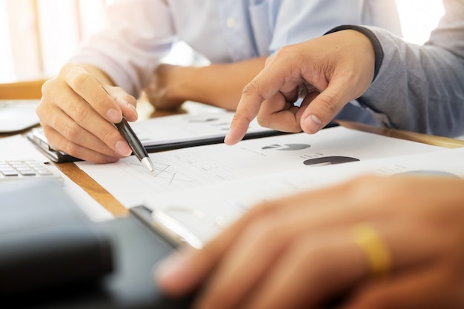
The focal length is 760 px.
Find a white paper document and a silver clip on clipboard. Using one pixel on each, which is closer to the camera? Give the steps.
White paper document: pixel (244, 162), depth ≈ 55.6 cm
Silver clip on clipboard: pixel (181, 224), depth ≈ 41.6 cm
Depths: 41.6 < 55.6
Closer: silver clip on clipboard
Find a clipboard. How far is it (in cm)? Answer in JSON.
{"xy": [168, 133], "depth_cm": 67.2}
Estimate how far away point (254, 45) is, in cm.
88.2
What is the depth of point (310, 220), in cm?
35.0
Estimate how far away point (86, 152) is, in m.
0.589
